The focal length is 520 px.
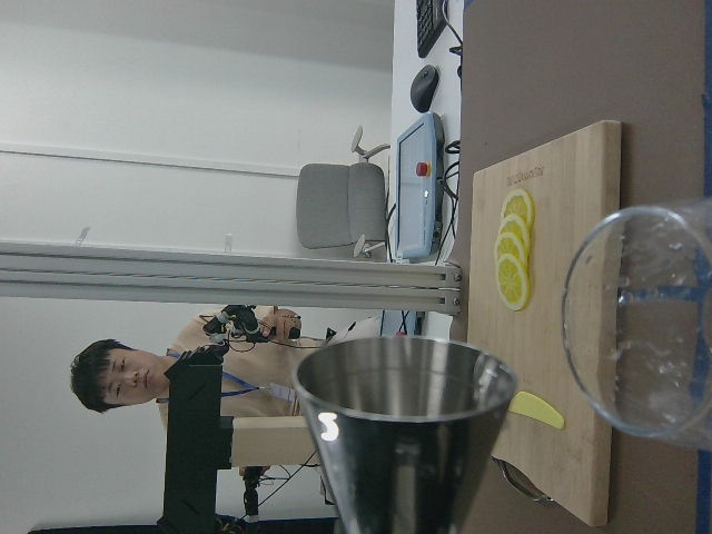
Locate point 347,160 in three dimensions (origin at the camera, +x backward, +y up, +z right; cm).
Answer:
(-270.5, 57.1, -4.7)

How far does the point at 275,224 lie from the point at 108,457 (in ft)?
4.333

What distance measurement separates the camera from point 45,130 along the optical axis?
2.358 metres

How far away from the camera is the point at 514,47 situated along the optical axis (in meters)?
0.596

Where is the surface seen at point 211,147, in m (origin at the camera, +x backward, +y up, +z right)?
(-2.533, 0.600, -0.708)

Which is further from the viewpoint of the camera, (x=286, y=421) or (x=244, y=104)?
(x=244, y=104)

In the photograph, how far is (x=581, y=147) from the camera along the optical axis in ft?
1.463

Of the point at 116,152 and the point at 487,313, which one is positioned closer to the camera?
the point at 487,313

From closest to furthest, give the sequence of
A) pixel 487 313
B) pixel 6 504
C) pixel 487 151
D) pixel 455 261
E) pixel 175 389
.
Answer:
pixel 487 313, pixel 487 151, pixel 455 261, pixel 175 389, pixel 6 504

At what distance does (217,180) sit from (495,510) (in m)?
2.231

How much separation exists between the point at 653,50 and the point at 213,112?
2.424m

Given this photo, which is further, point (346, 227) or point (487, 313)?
point (346, 227)

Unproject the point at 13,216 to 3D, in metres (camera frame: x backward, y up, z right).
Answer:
(-2.302, 0.239, -1.530)

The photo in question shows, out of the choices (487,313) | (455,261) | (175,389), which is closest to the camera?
(487,313)

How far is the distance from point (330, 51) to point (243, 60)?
0.459m

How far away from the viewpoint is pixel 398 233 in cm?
123.4

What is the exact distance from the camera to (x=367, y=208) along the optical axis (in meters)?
2.462

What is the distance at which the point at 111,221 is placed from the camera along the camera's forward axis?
2402 mm

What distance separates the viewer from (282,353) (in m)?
1.759

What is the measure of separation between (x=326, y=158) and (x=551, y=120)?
2228 mm

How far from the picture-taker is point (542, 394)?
1.599 ft

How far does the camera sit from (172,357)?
1711 millimetres

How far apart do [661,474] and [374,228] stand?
209.7cm
